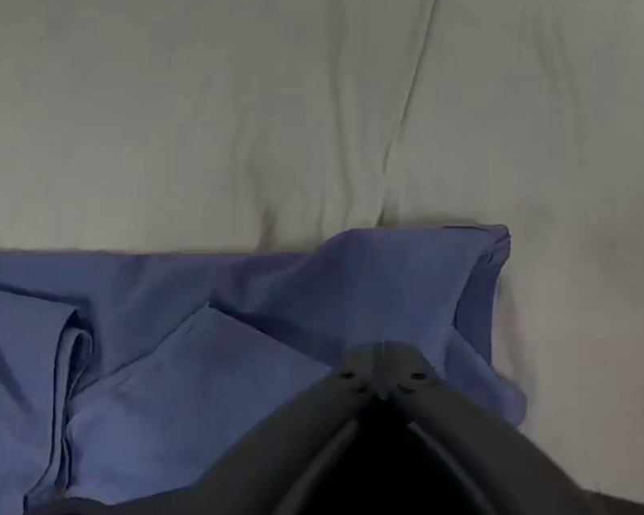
Measured from the camera, pixel (611, 64) is 248 mm away.
Comparing pixel (587, 248) and pixel (232, 55), the smaller distance from the camera belongs to pixel (587, 248).
The distance of pixel (545, 94) from pixel (232, 55) is about 217 mm.
The distance between the lens and pixel (545, 94) is 249 mm.
